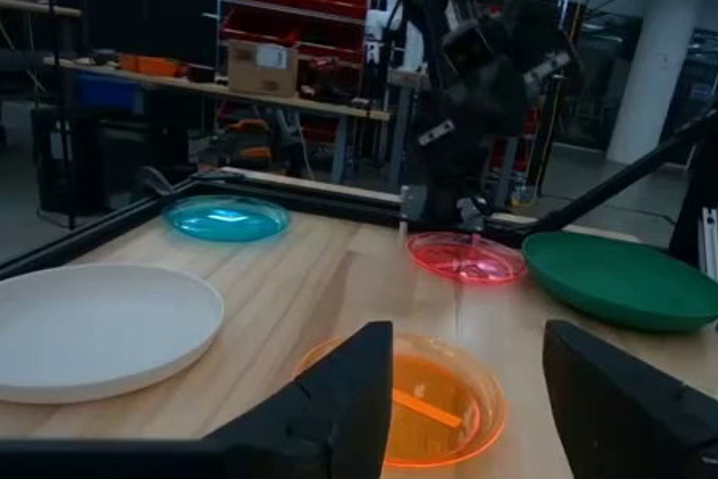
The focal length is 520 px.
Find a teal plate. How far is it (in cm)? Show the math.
Position in the image: (217, 219)
Endpoints: (163, 214), (288, 223)
Size in the image = sqrt((288 - 163)**2 + (223 - 214)**2) = 125 px
Physical size ~ 15.1 cm
Depth = focal length * physical size / size in the image = 520 * 15.1 / 125 = 62.8 cm
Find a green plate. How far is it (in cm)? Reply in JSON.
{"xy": [630, 286], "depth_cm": 68.8}
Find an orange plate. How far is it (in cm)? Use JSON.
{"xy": [447, 425], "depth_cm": 36.9}
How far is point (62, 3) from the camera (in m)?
3.228
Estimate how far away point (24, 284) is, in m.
0.415
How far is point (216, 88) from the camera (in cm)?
275.3
